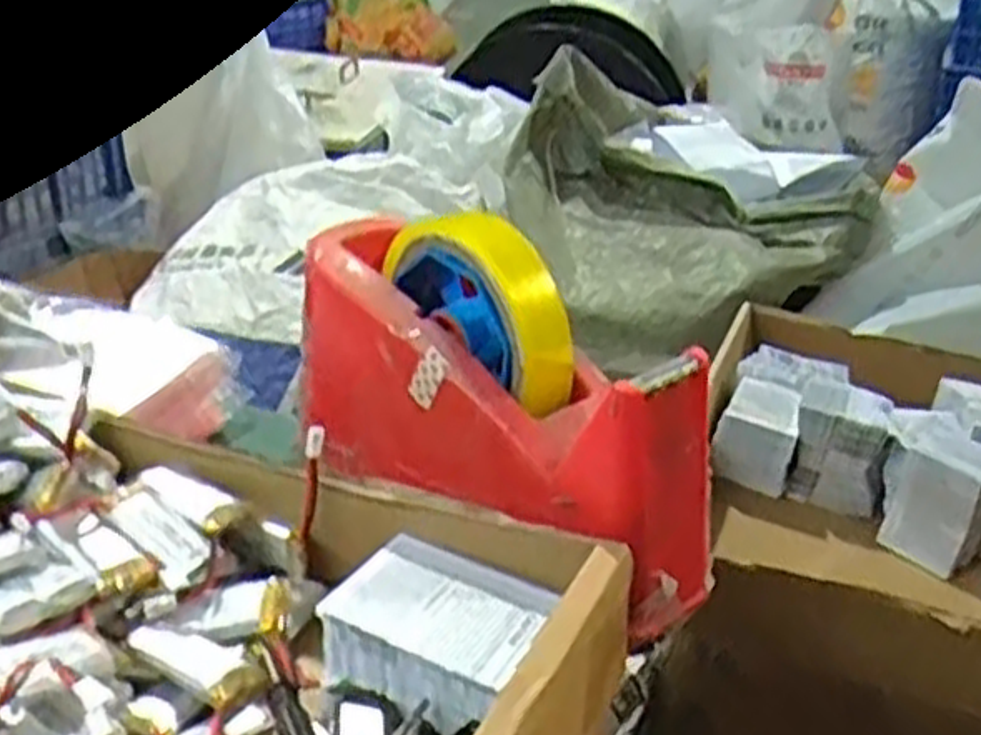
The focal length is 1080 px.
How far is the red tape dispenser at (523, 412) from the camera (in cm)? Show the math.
Edges: (306, 271), (711, 519)
Real span: about 18.3 cm
Apparent span = sqrt((711 - 306)^2 + (519 - 271)^2) = 475 px
Depth = focal length * real span / apparent span = 1080 * 18.3 / 475 = 41.6 cm
